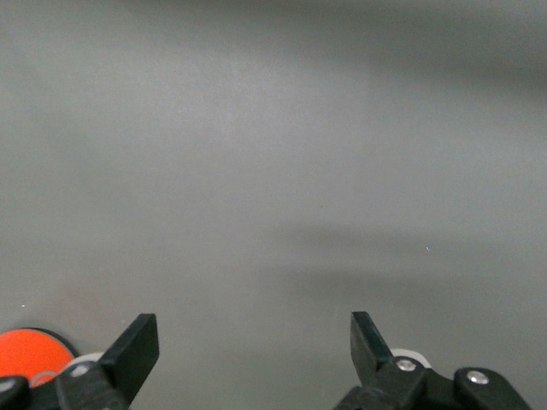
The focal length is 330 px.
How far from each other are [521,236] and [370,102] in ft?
1.096

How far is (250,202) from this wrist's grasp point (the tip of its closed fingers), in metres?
0.389

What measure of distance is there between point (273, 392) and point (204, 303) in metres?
0.212

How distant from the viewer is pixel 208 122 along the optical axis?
0.524 m

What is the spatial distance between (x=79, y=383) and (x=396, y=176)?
0.509m

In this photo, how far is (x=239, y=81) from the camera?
51.2 cm

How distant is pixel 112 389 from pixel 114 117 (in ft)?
1.723

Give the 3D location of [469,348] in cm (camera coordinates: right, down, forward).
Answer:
(34.0, 24.5, 57.7)

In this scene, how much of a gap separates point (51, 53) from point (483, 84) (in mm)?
669

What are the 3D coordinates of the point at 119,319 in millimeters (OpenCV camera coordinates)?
(-282, 200, 592)

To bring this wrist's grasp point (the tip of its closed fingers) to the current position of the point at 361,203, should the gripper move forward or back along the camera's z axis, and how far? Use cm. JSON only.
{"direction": "forward", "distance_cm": 37.5}

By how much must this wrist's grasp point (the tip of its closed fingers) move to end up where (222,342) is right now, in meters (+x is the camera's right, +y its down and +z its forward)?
(-0.086, 0.179, 0.428)

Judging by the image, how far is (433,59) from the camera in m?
0.497

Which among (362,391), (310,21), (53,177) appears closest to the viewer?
(362,391)

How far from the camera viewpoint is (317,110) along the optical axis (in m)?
0.516

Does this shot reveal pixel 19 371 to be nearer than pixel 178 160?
No

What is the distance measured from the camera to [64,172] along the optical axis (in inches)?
21.50

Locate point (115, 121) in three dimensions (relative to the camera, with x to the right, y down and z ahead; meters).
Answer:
(-0.257, -0.140, 0.529)

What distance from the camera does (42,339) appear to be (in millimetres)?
581

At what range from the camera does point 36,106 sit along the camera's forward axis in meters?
0.529

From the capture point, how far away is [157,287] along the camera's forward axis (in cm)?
57.8

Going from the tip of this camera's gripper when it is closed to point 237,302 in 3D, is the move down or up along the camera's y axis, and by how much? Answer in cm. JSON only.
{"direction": "down", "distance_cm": 10.2}

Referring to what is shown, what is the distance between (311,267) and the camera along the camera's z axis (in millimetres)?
561

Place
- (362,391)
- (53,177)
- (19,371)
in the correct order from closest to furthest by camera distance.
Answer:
1. (362,391)
2. (53,177)
3. (19,371)

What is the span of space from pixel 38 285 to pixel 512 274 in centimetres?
82.3

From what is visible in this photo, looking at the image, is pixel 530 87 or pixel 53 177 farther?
pixel 53 177
